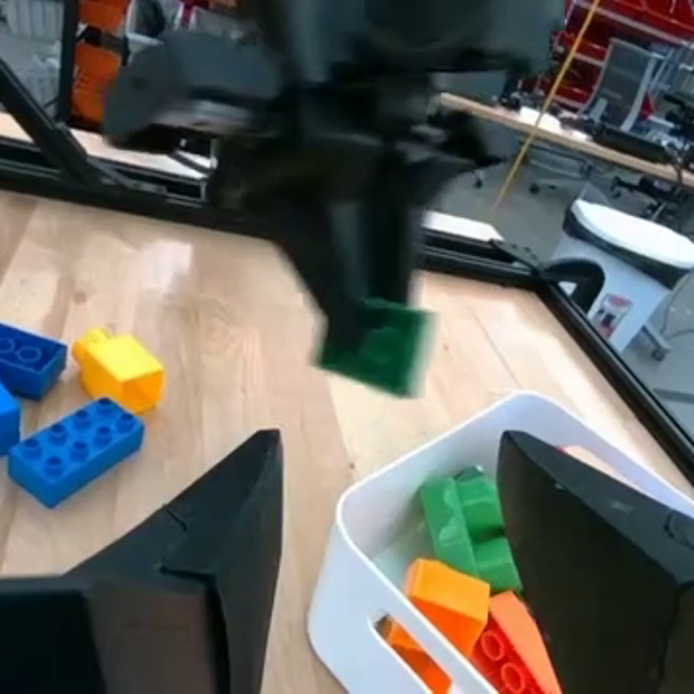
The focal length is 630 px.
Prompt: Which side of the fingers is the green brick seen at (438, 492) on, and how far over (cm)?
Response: right 4.2cm

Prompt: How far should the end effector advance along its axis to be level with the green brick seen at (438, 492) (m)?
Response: approximately 0.186m

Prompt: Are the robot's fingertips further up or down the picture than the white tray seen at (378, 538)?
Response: up

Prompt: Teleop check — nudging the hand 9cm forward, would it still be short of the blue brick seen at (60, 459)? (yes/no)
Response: yes

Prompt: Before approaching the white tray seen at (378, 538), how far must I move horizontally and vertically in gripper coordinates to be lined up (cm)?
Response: right 1.1cm, down 15.3cm

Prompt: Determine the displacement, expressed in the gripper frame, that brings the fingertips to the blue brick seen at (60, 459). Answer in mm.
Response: left 148mm, down 104mm, forward 174mm

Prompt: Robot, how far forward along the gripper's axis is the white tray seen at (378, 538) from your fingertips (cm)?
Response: approximately 17.9cm

